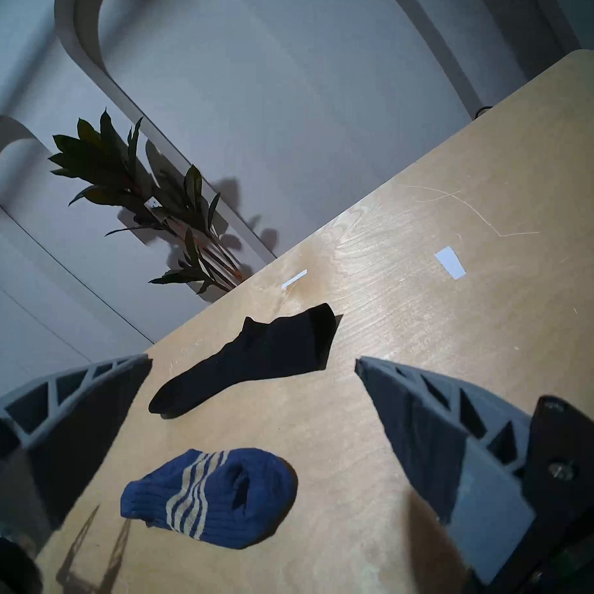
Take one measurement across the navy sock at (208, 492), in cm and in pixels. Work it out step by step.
Actual span ~ 7.5 cm
Opposite edges: (196, 540), (220, 451)
Span in the image = sqrt((220 - 196)**2 + (540 - 451)**2) = 92 px
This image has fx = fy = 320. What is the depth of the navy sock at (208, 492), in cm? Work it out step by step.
Depth = focal length * actual span / span in the image = 320 * 7.5 / 92 = 26.1 cm
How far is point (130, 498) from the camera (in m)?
0.279
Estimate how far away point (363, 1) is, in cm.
118.3
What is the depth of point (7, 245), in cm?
199.2
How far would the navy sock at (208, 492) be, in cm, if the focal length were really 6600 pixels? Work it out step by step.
Depth = focal length * actual span / span in the image = 6600 * 7.5 / 92 = 538.0 cm
